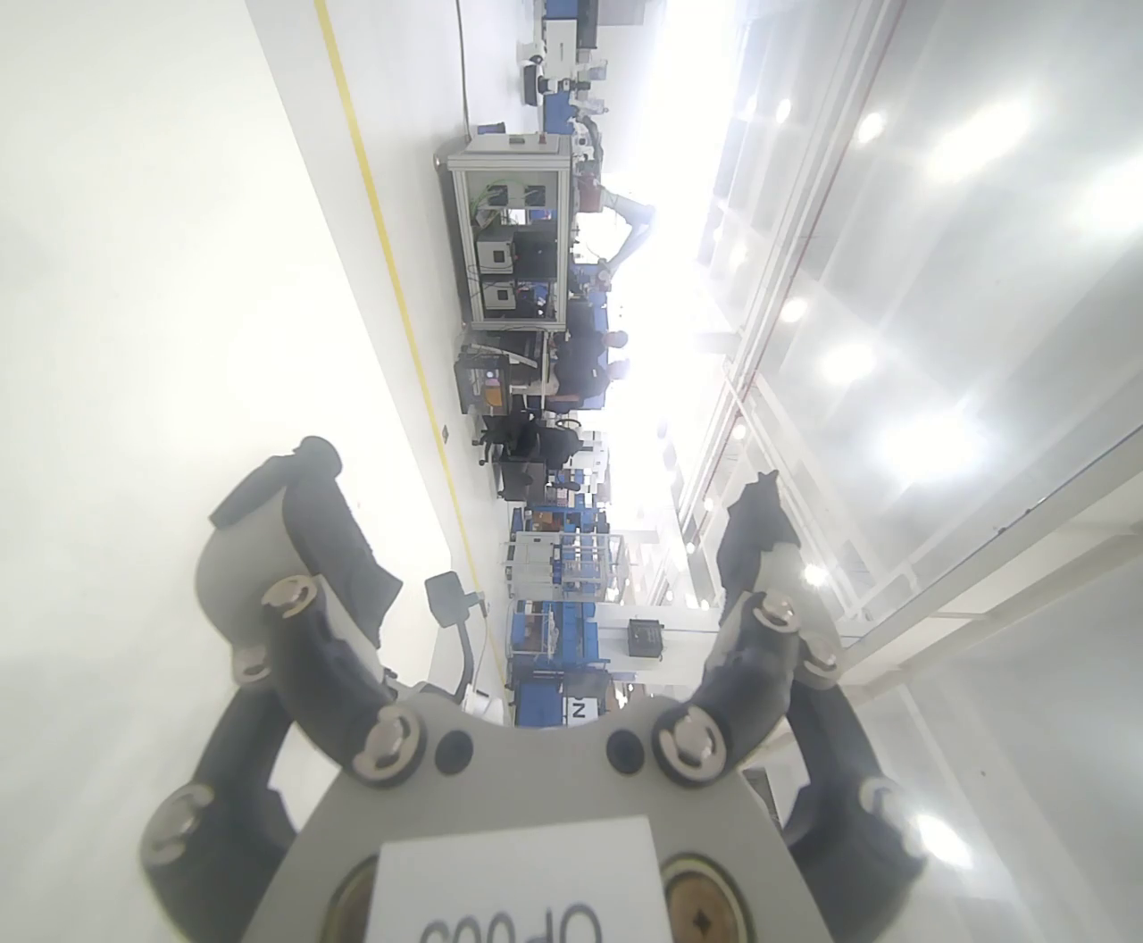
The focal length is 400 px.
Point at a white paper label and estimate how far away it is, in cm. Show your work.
Position in the image: (585, 882)
Endpoints: (376, 880), (660, 880)
Size in pixels = 660 - 376 = 284 px
Actual size ≈ 3.9 cm
Distance = focal length × actual size / size in pixels = 400 × 3.9 / 284 = 5.5 cm
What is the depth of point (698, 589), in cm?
641.4
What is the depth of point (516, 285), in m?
3.09
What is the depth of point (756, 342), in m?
5.80
